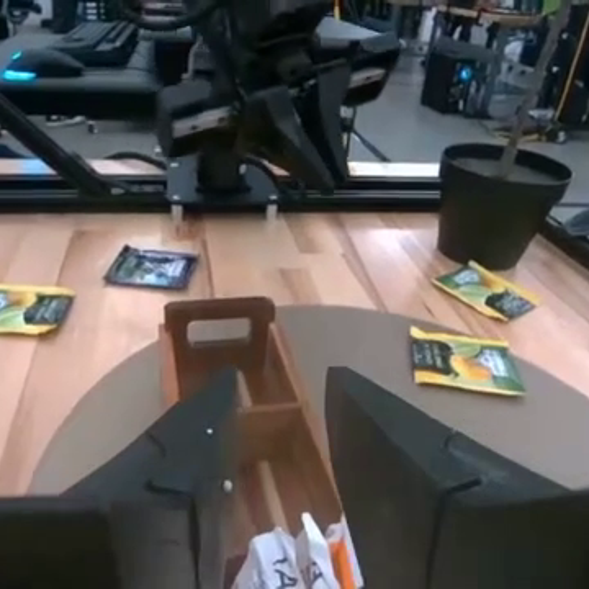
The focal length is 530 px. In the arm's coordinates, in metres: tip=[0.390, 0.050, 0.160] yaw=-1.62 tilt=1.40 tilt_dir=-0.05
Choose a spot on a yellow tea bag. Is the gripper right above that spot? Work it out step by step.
Yellow tea bag: at (465, 362)
Spot straight below the gripper: below the picture
Gap right in the picture: about 0.164 m
Gap up in the picture: about 0.232 m
Picture right, in the arm's axes = (cos(yaw), sin(yaw)) = (cos(-1.62), sin(-1.62)) = (-0.049, -0.999)
Picture up, in the arm's axes = (-sin(yaw), cos(yaw)) = (0.999, -0.049)
Move = gap right * picture right + gap up * picture up = 0.164 * (-0.049, -0.999) + 0.232 * (0.999, -0.049) = (0.224, -0.175) m
New position = tip + move = (0.390, 0.050) + (0.224, -0.175) = (0.614, -0.125) m
Distance to move = sqrt(0.224^2 + (-0.175)^2) = 0.284 m
Lined up (within 0.02 m)? 0.284 >= 0.02, so no
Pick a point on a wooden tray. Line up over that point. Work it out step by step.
Wooden tray: at (283, 473)
Spot straight below the gripper: below the picture
Gap right in the picture: about 0.021 m
Gap up in the picture: about 0.120 m
Picture right, in the arm's axes = (cos(yaw), sin(yaw)) = (cos(-1.62), sin(-1.62)) = (-0.049, -0.999)
Picture up, in the arm's axes = (-sin(yaw), cos(yaw)) = (0.999, -0.049)
Move = gap right * picture right + gap up * picture up = 0.021 * (-0.049, -0.999) + 0.120 * (0.999, -0.049) = (0.119, -0.027) m
New position = tip + move = (0.390, 0.050) + (0.119, -0.027) = (0.509, 0.023) m
Distance to move = sqrt(0.119^2 + (-0.027)^2) = 0.122 m
Lined up before the move (within 0.02 m)? 0.122 >= 0.02, so no
